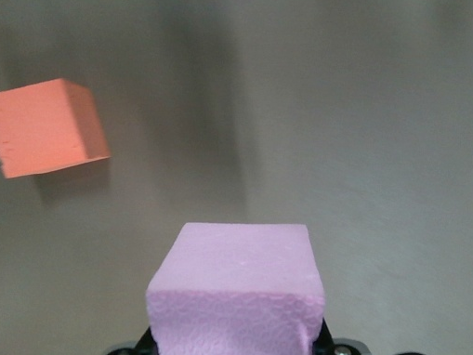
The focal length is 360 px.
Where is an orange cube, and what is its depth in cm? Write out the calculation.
Pixel: (45, 128)
Edges: (33, 84), (54, 171)
Apparent span = √((54 - 33)² + (171 - 84)²) = 89 px
Actual span ≈ 6.5 cm
Depth = focal length · actual span / apparent span = 360 · 6.5 / 89 = 26.3 cm
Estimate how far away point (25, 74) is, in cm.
31.8
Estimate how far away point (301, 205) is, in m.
0.324
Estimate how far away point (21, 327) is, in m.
0.348
